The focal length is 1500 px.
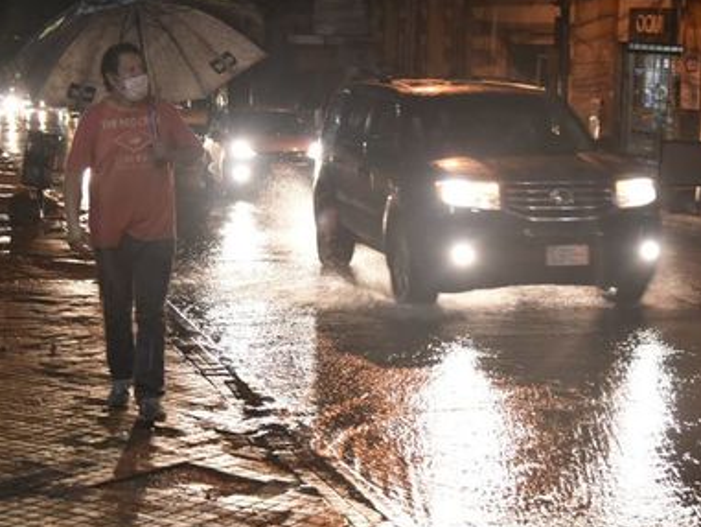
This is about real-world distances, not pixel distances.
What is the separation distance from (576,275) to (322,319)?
6.89 feet

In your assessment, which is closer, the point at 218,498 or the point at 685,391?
the point at 218,498

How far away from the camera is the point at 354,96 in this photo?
14.9 metres

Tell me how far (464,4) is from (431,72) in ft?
10.4

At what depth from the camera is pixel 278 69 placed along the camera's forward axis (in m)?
55.2

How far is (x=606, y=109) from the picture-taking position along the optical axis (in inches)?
1150

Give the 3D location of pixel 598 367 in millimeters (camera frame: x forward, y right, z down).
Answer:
(10060, 1669, 699)

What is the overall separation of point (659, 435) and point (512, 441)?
0.84 meters

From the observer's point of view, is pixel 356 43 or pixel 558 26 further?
pixel 356 43

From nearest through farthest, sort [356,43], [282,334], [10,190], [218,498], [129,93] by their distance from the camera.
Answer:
[218,498]
[129,93]
[282,334]
[10,190]
[356,43]

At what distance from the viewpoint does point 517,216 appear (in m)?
12.1

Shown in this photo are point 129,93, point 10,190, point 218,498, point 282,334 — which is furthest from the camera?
point 10,190

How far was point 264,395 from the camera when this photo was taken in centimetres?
924

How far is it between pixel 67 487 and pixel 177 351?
3642 mm

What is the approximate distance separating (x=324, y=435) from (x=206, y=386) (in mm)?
1421

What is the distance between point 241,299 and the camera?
509 inches

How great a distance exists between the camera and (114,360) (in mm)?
8597

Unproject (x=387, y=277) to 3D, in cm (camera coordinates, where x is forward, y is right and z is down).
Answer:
(1461, 36, 13)

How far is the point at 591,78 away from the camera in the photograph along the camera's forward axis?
29.8 meters

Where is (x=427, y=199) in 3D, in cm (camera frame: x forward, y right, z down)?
(1231, 63, -52)

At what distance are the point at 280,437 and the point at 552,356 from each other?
2.90 m

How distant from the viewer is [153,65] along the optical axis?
43.1ft

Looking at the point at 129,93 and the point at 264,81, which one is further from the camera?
the point at 264,81
